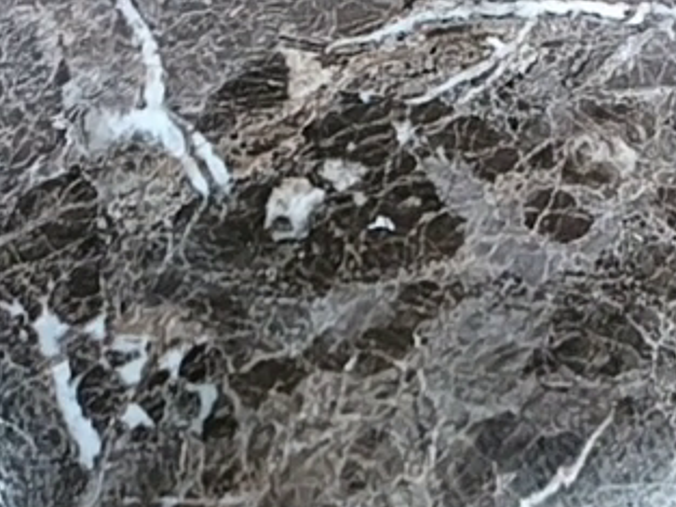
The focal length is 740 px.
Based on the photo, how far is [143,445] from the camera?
0.546 feet

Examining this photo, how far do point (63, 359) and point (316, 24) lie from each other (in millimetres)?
108

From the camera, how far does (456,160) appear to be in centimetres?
19.1

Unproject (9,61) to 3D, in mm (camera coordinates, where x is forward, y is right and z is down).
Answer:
(180, -86, -53)

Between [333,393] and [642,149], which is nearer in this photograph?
[333,393]

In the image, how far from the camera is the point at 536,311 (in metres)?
0.186

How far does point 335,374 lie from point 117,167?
74 mm

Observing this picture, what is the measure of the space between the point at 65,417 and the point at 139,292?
0.115 feet

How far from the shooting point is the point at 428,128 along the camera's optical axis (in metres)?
0.191

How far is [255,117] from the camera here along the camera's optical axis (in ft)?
0.609

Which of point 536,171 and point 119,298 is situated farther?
point 536,171

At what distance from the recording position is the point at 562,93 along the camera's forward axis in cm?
19.9

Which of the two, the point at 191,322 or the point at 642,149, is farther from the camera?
the point at 642,149

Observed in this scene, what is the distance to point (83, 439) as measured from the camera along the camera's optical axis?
6.48 inches

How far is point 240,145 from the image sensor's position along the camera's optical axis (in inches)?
7.23

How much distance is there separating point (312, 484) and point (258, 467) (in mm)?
14

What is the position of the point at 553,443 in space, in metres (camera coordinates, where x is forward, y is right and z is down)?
(0.180, 0.056, 0.047)

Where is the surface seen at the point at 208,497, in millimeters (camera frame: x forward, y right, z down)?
(166, -31, 57)

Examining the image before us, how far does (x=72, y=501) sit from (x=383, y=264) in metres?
0.095

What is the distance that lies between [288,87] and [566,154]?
7.7 cm

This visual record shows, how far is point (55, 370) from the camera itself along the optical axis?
16.7 cm
